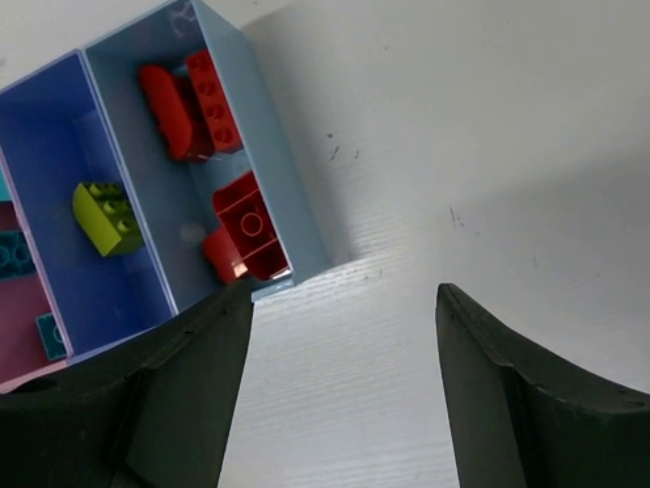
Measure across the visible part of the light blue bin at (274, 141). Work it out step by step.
Physical size ≈ 9.8 cm
Edges: (126, 181), (280, 125)
Size in the image = √((280 − 126)² + (181 − 125)²) = 164 px
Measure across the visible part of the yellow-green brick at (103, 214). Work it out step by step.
Physical size ≈ 5.0 cm
Edges: (92, 183), (119, 255)
Size in the image = √((119 − 92)² + (255 − 183)²) = 77 px
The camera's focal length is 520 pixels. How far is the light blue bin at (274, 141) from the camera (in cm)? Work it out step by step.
Depth = focal length × physical size / size in the image = 520 × 9.8 / 164 = 31.1 cm
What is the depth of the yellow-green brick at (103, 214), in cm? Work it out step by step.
Depth = focal length × physical size / size in the image = 520 × 5.0 / 77 = 33.8 cm
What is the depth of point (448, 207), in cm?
31.8
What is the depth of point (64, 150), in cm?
34.6
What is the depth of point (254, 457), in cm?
35.1
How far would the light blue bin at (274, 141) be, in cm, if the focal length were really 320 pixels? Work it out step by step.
Depth = focal length × physical size / size in the image = 320 × 9.8 / 164 = 19.1 cm
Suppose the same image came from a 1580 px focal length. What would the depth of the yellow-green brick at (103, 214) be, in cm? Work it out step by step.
Depth = focal length × physical size / size in the image = 1580 × 5.0 / 77 = 102.6 cm
